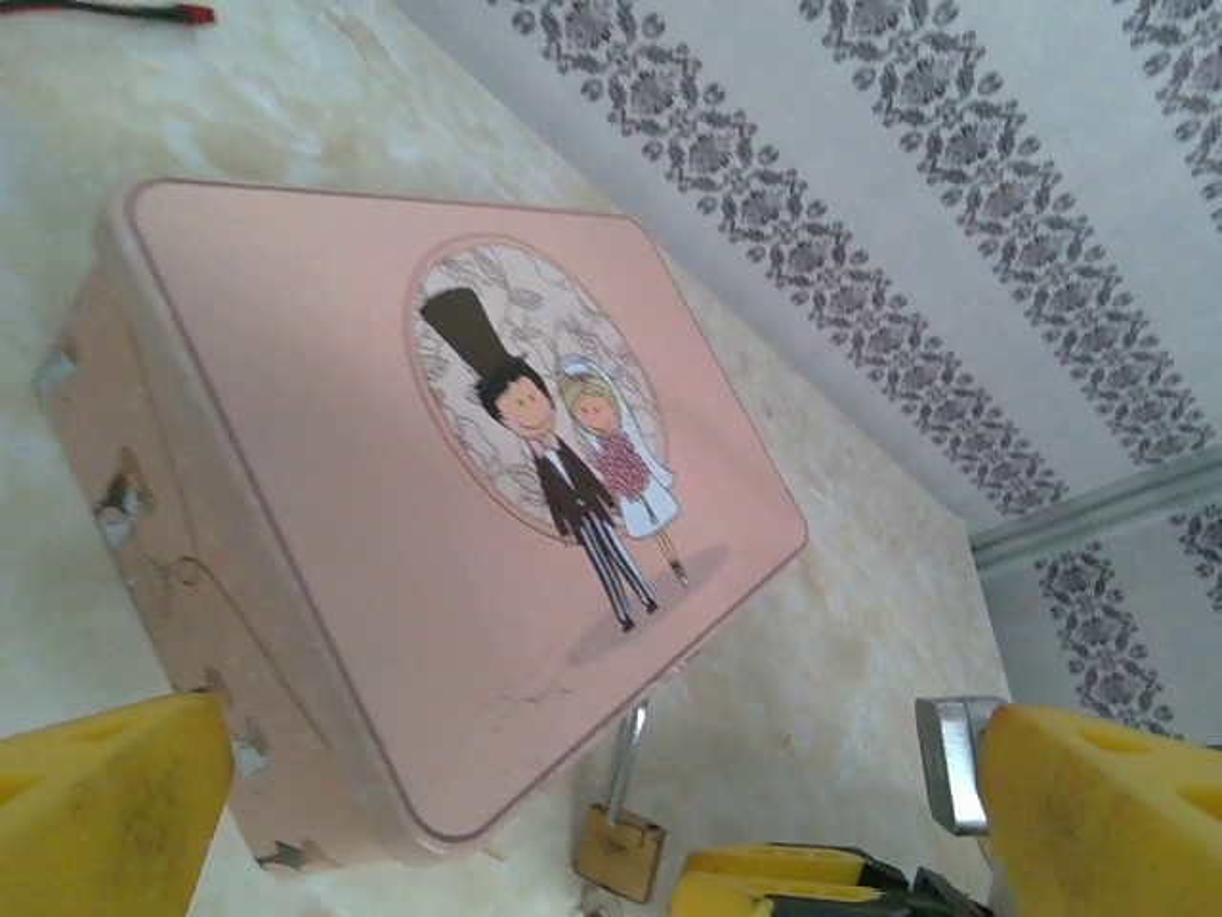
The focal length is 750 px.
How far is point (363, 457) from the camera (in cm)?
19.1
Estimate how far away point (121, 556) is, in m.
0.213
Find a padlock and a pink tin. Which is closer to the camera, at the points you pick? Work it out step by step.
Padlock: at (621, 841), depth ~ 27.4 cm
Pink tin: at (430, 482), depth ~ 20.3 cm
Comparison: 20.3 < 27.4
Closer: pink tin
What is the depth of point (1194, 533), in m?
0.745
